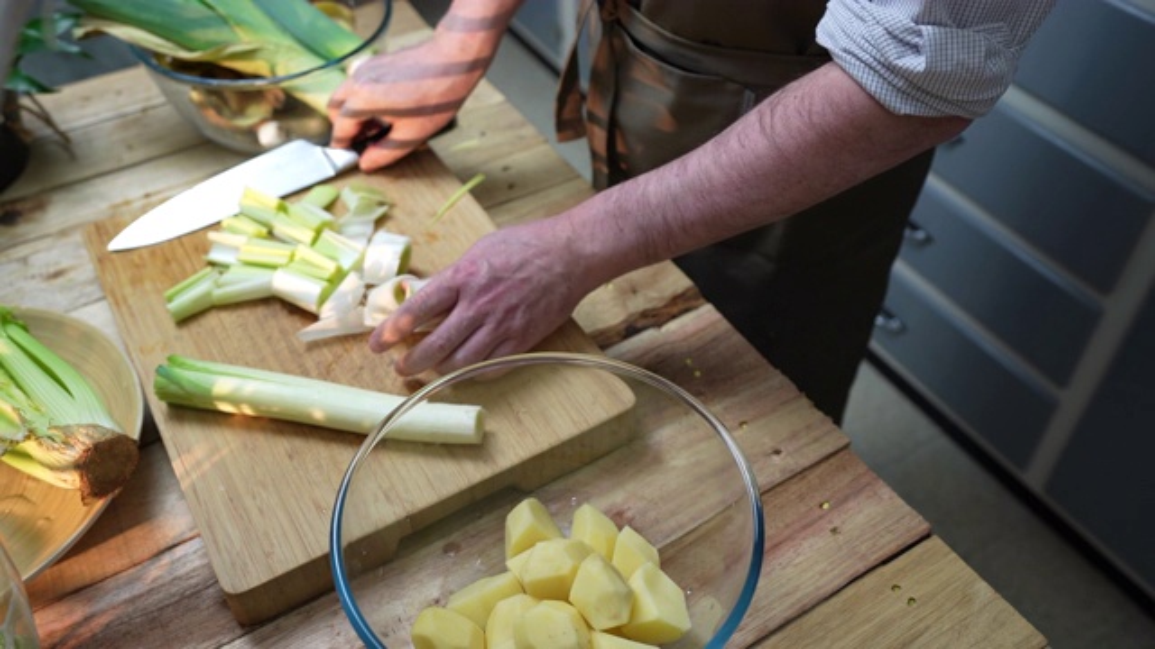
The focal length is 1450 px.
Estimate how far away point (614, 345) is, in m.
1.061
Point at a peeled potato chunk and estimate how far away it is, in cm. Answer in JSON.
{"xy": [601, 594], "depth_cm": 80.7}
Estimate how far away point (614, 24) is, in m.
1.156
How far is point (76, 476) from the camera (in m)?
0.914
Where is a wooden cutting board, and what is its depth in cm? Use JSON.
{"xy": [307, 466], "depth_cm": 95.5}
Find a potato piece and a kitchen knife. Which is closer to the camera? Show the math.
Potato piece: at (484, 597), depth ≈ 83.6 cm
Kitchen knife: at (230, 190), depth ≈ 113.8 cm
Comparison: 83.6 < 113.8
Closer: potato piece
